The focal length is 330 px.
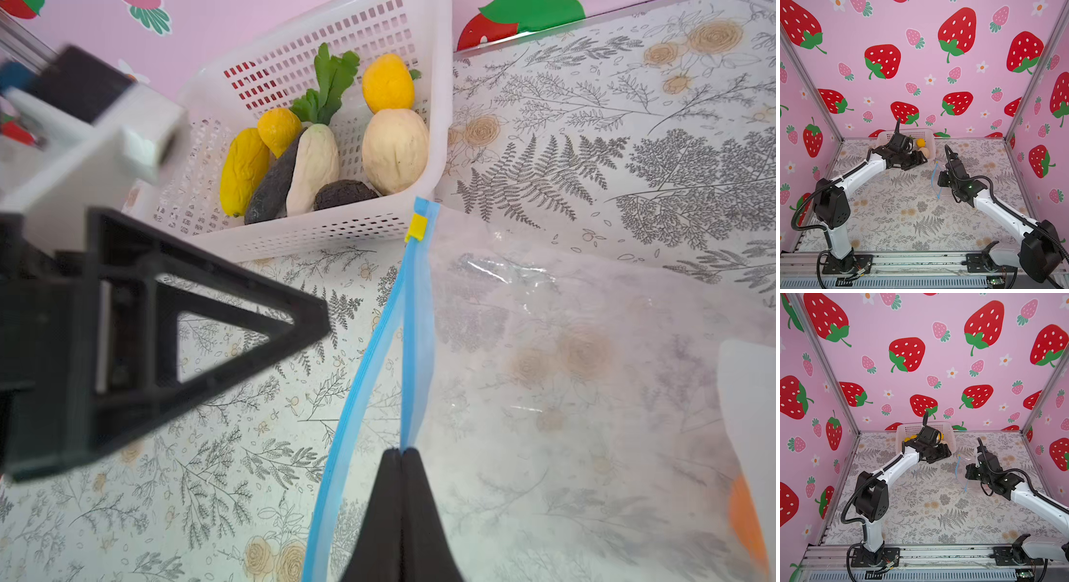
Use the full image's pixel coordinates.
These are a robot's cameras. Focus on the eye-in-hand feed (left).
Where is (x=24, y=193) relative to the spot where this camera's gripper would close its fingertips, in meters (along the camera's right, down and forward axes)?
(-0.129, -0.080, 0.022)

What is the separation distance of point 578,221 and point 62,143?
1.077 feet

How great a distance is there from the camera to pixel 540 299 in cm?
26.9

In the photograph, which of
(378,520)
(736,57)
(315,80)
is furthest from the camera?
(315,80)

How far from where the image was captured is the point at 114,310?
0.101 meters

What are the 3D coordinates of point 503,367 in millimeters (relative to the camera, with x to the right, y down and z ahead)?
(96, 58, 265)

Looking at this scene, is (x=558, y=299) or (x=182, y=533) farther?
(x=182, y=533)

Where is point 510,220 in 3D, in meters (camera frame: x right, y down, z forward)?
(0.117, -0.063, 0.304)

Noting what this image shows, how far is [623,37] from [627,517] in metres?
0.407

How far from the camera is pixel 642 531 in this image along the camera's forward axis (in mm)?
200

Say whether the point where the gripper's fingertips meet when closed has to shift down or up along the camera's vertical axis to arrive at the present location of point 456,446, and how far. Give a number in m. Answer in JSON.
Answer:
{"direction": "down", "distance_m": 0.067}

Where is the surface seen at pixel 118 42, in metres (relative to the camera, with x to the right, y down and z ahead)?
(-0.416, -0.360, 0.516)

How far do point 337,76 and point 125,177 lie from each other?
29.6cm

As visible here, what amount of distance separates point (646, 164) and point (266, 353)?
0.330m

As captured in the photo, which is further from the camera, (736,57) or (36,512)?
(36,512)

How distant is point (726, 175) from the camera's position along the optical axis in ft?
0.796

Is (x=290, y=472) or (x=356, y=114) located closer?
(x=290, y=472)

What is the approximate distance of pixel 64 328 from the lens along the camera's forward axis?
0.090 metres

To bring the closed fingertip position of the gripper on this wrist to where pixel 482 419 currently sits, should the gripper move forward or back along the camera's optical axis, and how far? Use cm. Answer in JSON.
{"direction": "forward", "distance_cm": 16.3}

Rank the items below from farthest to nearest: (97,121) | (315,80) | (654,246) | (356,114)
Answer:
(356,114), (315,80), (654,246), (97,121)

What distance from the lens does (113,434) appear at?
3.59 inches

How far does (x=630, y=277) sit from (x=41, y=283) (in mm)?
323

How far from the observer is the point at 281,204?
1.329ft

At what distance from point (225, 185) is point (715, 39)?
1.732ft

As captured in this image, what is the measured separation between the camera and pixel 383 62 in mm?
342

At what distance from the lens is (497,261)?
0.295 m

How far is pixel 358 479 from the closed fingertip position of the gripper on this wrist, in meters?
0.216
